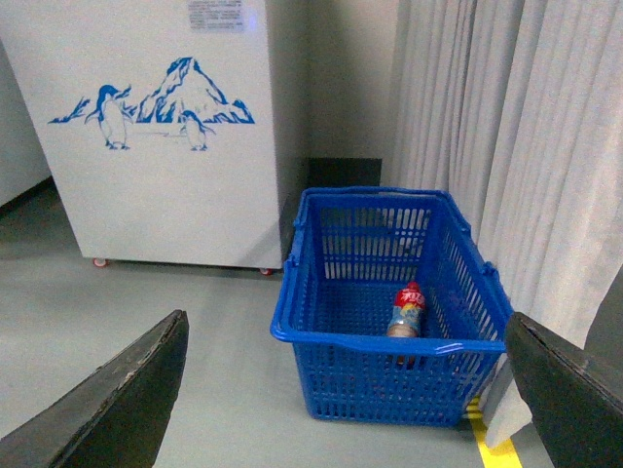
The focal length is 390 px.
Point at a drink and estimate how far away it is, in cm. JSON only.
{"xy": [407, 312], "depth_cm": 76.5}
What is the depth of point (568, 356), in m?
0.080
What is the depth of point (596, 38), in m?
0.382
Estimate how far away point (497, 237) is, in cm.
58.9
